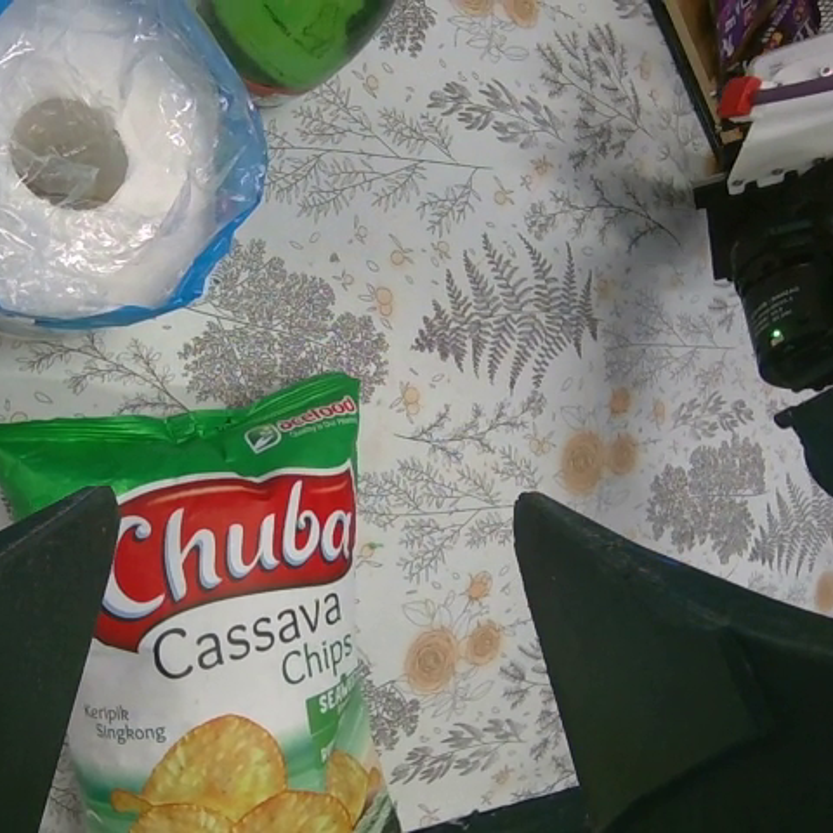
What's the horizontal offset of the stray packet located at 219,719 from the tool tip in this view?
Left: 3.7 cm.
